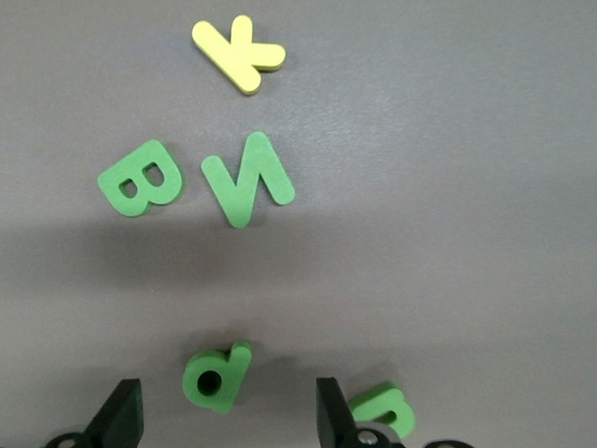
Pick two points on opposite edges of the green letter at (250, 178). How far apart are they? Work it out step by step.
Actual size ≈ 2.9 cm
Endpoints: (215, 197), (280, 163)
Apparent size = √((280 - 215)² + (197 - 163)²) = 73 px
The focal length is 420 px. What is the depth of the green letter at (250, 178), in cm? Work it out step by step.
Distance = focal length × actual size / apparent size = 420 × 2.9 / 73 = 16.7 cm
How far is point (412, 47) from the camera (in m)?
0.167
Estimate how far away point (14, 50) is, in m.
0.166
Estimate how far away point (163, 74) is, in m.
0.168
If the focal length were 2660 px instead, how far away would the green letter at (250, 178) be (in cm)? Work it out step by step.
Distance = focal length × actual size / apparent size = 2660 × 2.9 / 73 = 105.7 cm
